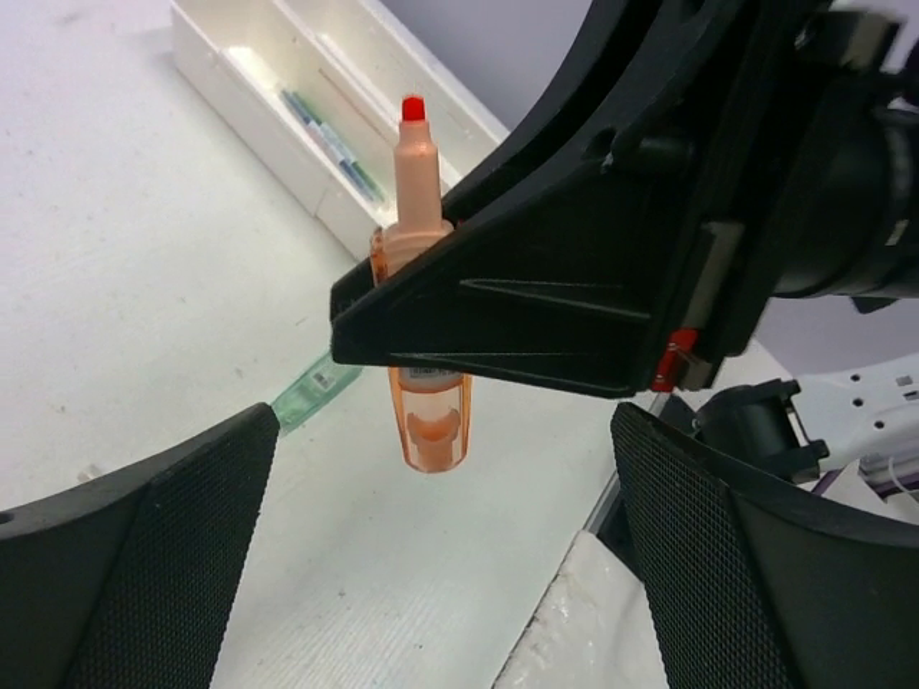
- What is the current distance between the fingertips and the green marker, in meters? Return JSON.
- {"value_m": 0.260}
